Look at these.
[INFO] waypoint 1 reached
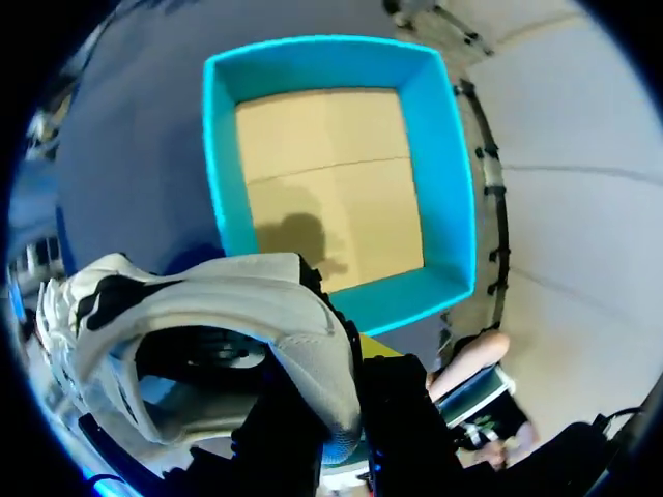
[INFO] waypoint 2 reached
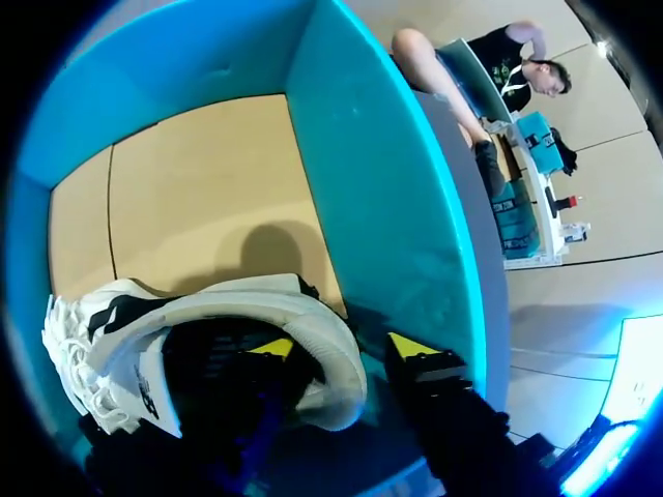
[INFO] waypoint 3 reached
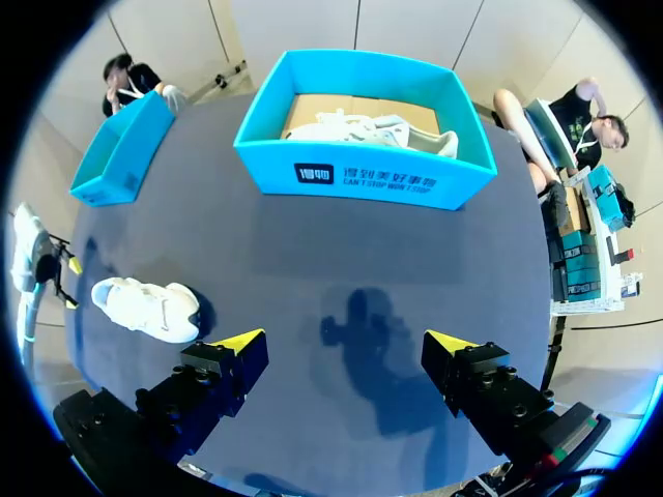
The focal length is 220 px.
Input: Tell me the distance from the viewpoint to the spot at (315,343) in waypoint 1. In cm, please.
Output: 7.7 cm
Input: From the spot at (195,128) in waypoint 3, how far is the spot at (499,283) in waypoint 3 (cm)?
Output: 81.5 cm
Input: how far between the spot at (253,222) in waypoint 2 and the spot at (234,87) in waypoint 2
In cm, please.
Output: 14.4 cm
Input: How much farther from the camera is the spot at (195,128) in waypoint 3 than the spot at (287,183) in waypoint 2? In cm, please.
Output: 22.4 cm
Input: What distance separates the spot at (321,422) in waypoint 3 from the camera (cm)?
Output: 28.8 cm
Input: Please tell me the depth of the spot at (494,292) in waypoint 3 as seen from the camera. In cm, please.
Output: 35.1 cm
